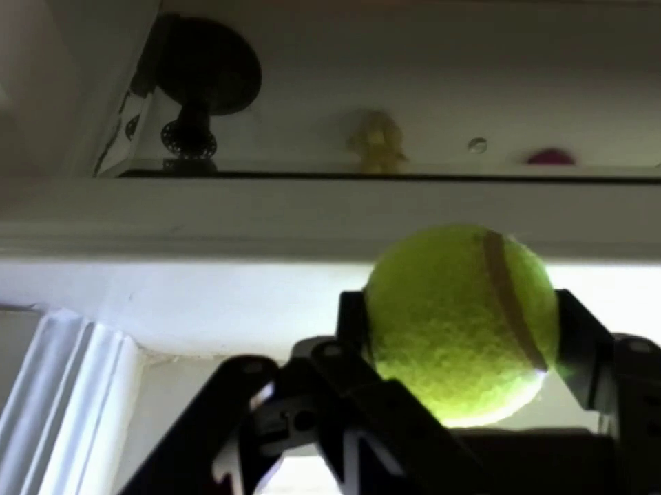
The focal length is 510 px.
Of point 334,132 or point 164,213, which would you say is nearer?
point 164,213

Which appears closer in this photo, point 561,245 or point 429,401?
point 429,401

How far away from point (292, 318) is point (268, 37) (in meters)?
0.298

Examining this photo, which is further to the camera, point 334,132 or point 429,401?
point 334,132

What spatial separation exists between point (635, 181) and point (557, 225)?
75 millimetres

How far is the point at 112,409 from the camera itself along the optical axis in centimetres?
22.0

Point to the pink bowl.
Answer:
(551,157)

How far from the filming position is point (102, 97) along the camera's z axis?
296 mm

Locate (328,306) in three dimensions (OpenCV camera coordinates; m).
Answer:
(-0.001, 0.025, 0.211)

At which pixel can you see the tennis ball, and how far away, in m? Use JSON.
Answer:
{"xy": [451, 358], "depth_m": 0.130}

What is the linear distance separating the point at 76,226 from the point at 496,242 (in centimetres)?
16.1

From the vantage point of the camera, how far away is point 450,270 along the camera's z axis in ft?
0.444

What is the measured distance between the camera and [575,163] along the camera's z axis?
20.82 inches

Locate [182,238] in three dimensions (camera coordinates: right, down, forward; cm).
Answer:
(-5.5, -0.3, 19.5)

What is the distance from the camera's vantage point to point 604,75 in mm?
443

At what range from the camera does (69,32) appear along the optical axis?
0.292m

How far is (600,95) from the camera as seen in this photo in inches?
18.10

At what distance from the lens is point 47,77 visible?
0.822 feet

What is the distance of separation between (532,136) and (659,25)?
14.0 centimetres
